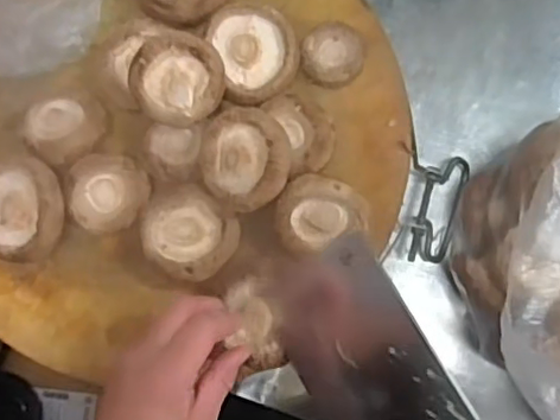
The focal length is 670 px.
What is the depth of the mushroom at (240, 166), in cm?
46.0
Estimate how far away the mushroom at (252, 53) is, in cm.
50.0
